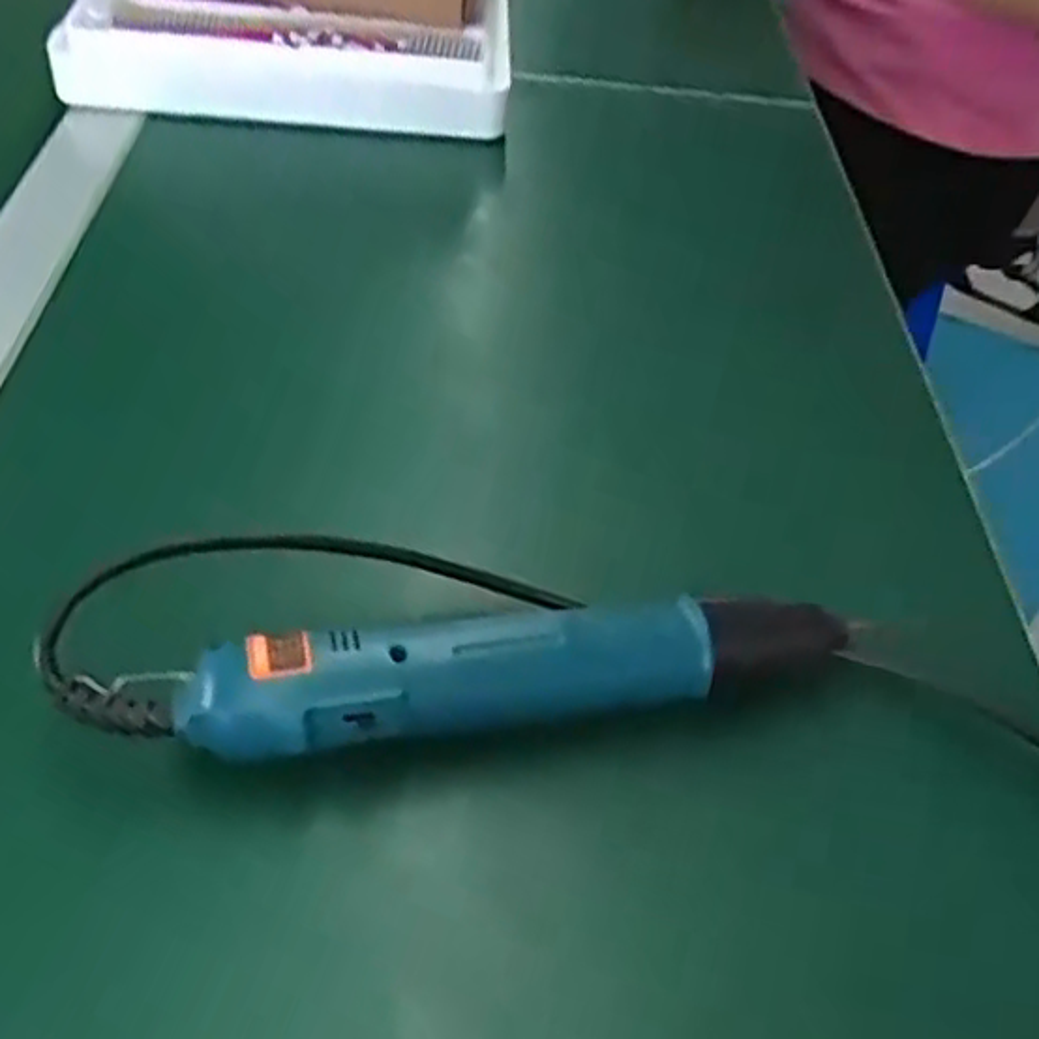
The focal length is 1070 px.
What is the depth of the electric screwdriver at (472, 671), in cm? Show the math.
Edges: (174, 704), (846, 646)
Real size across the line of sight ≈ 21.0 cm
Size in the image = √((846 - 174)² + (704 - 646)²) = 674 px
Distance from the camera = focal length · real size / size in the image = 1070 · 21.0 / 674 = 33.3 cm
